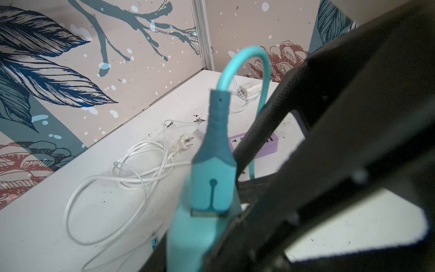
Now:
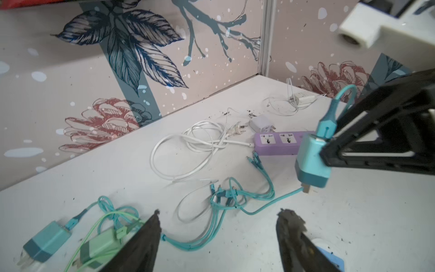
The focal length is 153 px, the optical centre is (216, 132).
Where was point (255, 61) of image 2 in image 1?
[196, 55]
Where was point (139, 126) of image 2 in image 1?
[53, 169]
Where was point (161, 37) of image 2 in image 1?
[49, 44]
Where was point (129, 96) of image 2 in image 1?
[19, 136]
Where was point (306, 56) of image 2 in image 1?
[246, 41]
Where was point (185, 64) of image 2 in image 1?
[103, 74]
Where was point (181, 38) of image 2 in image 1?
[85, 41]
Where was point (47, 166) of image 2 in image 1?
out of view
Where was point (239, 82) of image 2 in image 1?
[183, 81]
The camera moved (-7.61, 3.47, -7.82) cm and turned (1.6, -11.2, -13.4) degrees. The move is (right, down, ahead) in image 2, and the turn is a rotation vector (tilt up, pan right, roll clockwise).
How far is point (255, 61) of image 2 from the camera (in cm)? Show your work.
Match in image 1: (196, 55)
Lens distortion: small, but non-square pixels can throw off triangulation
Estimated depth: about 78.2 cm
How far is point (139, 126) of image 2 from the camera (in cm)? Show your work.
Match in image 1: (53, 169)
Lens distortion: small
Corrected for the turn = (53, 169) rotated by (-1.6, 11.2, 13.4) degrees = (102, 138)
Parallax in x = 102 - 139 = -37 px
Pixels from centre = 102 - 216 = -114 px
Depth = (focal length * move right - pixels from centre * move ahead) / parallax = (153 * (-7.61) - (-114) * (-7.82)) / (-37) = (-1164.33 - 891.48) / (-37) = -2055.81 / (-37) = 55.6 cm
